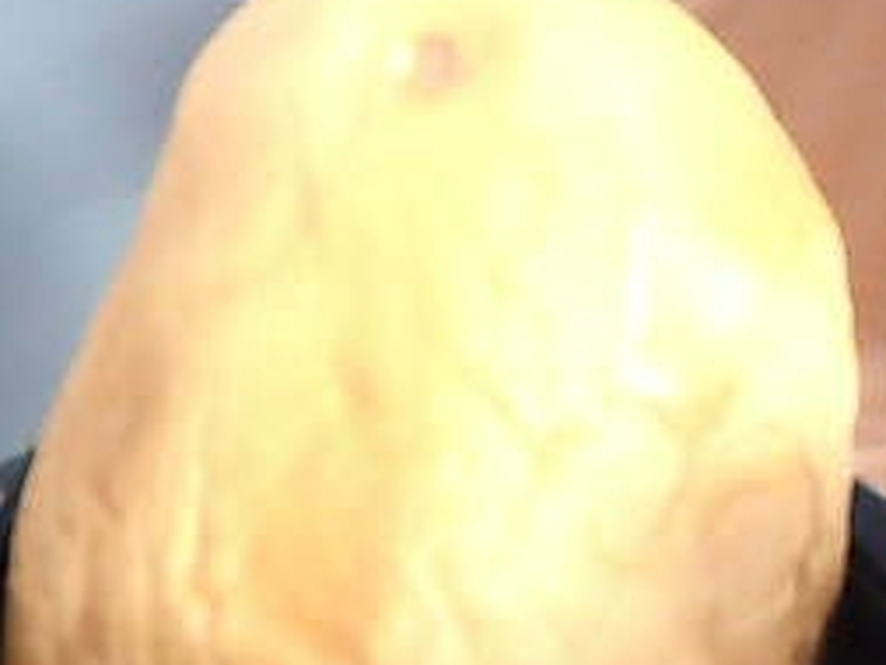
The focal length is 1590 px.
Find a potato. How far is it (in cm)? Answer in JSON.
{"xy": [428, 547], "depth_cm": 8.2}
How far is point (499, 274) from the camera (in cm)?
8.7
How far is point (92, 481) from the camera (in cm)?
9.2
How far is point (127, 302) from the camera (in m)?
0.097
